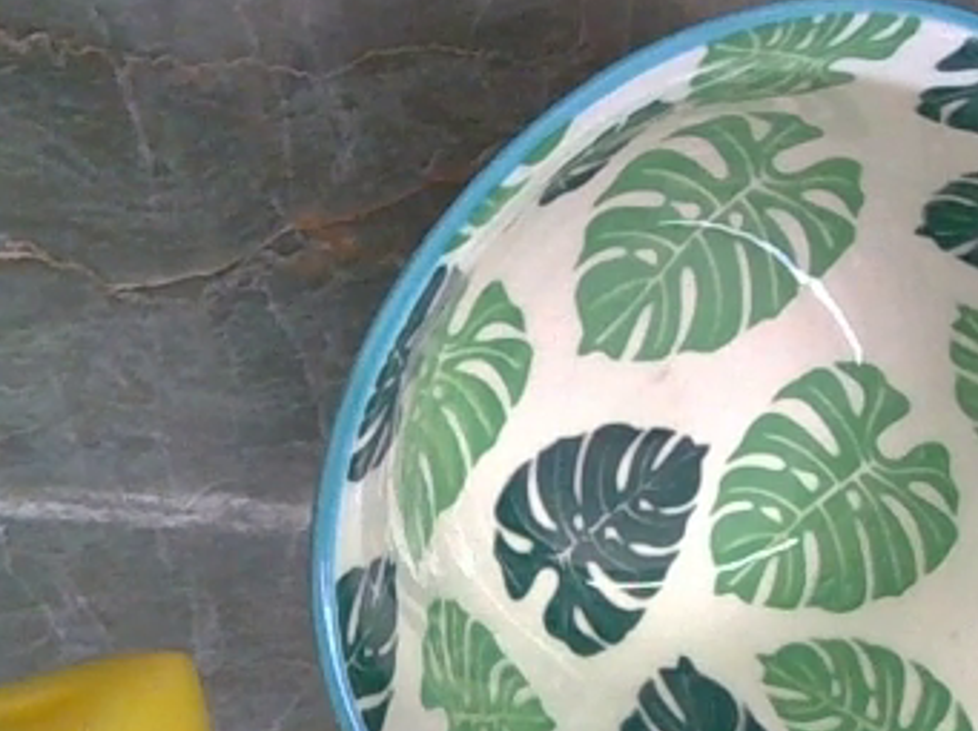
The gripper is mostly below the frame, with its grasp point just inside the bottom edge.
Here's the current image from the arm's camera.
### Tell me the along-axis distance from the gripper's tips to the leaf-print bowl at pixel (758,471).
9.0 centimeters

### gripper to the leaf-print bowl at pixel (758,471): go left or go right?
Right

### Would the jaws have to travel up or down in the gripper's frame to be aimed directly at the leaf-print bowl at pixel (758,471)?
Down

